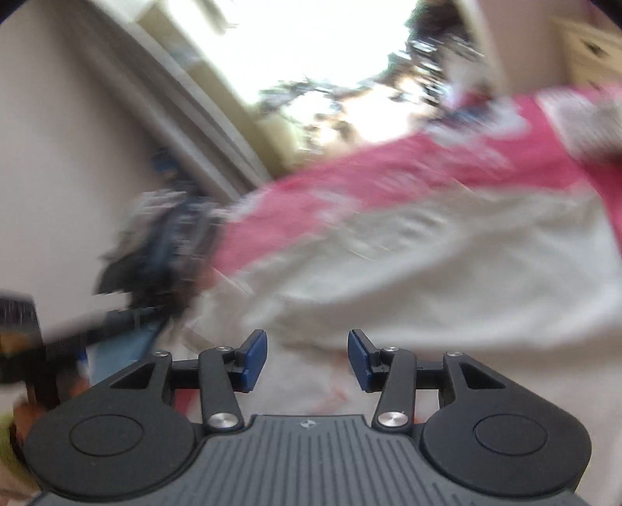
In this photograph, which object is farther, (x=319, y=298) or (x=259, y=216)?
(x=259, y=216)

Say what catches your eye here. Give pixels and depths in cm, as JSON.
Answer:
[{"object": "cream garment", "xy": [447, 273], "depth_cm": 29.4}, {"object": "curtain", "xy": [194, 128], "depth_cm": 140.4}, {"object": "pink bedcover", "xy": [349, 182], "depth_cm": 53.0}]

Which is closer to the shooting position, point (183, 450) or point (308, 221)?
point (183, 450)

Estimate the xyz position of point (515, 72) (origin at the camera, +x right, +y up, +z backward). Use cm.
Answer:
(100.9, 95.0, -90.3)

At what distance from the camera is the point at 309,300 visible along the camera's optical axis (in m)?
0.350

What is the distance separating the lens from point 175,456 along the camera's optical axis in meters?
0.043

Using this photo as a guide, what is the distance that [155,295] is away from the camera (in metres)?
0.530

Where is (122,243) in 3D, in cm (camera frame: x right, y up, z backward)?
(-37.6, 4.7, -49.8)

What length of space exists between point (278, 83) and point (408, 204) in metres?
2.348

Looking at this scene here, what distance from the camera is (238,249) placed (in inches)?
23.86

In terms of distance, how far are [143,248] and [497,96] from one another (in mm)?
1756

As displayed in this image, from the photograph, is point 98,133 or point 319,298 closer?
point 319,298

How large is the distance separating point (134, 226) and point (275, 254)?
292 millimetres

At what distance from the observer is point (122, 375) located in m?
0.066

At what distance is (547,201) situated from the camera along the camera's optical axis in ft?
0.866

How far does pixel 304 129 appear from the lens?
7.456ft

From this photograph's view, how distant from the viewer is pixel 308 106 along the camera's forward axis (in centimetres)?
260.7

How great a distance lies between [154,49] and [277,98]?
93.2cm
